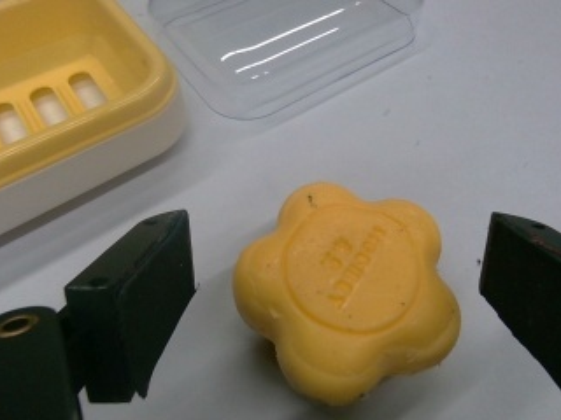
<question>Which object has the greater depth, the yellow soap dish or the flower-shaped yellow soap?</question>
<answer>yellow soap dish</answer>
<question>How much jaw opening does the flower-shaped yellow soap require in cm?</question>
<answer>5.9</answer>
